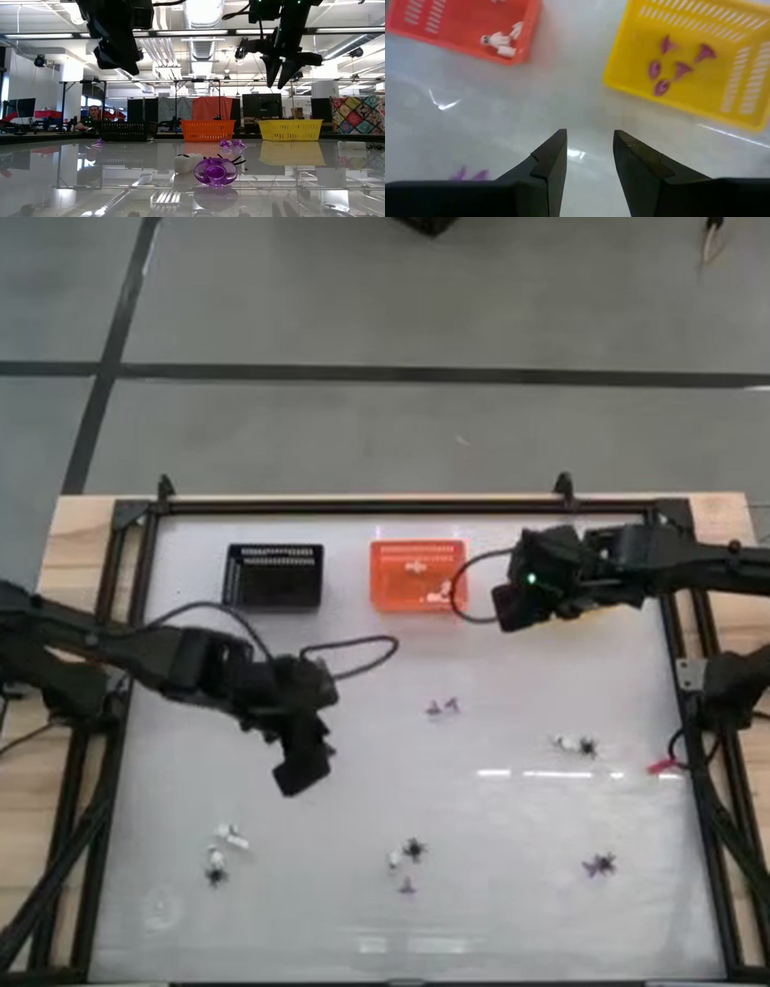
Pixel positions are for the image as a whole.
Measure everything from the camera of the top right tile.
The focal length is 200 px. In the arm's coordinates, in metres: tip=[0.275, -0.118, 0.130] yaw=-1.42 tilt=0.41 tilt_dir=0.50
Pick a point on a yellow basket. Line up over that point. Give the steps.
Yellow basket: pixel (692, 60)
Going straight down, the gripper lands at: (602, 125)
Error right in the picture ≈ 0.107 m
Error up in the picture ≈ 0.079 m
Picture right, in the arm's axes = (cos(yaw), sin(yaw)) = (cos(-1.42), sin(-1.42)) = (0.150, -0.989)
Picture up, in the arm's axes = (-sin(yaw), cos(yaw)) = (0.989, 0.150)
Move = error right · picture right + error up · picture up = 0.107 · (0.150, -0.989) + 0.079 · (0.989, 0.150) = (0.094, -0.094) m
Target = tip + move = (0.275, -0.118) + (0.094, -0.094) = (0.369, -0.212) m
Distance to move = √(0.094² + (-0.094)²) = 0.133 m
Lined up already (within 0.02 m)? 0.133 ≥ 0.02, so no
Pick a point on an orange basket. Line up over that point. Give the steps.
Orange basket: pixel (464, 27)
Going straight down, the gripper lands at: (602, 125)
Error right in the picture ≈ -0.182 m
Error up in the picture ≈ 0.129 m
Picture right, in the arm's axes = (cos(yaw), sin(yaw)) = (cos(-1.42), sin(-1.42)) = (0.150, -0.989)
Picture up, in the arm's axes = (-sin(yaw), cos(yaw)) = (0.989, 0.150)
Move = error right · picture right + error up · picture up = -0.182 · (0.150, -0.989) + 0.129 · (0.989, 0.150) = (0.100, 0.199) m
Target = tip + move = (0.275, -0.118) + (0.100, 0.199) = (0.375, 0.081) m
Distance to move = √(0.100² + 0.199²) = 0.223 m
Lined up already (within 0.02 m)? 0.223 ≥ 0.02, so no
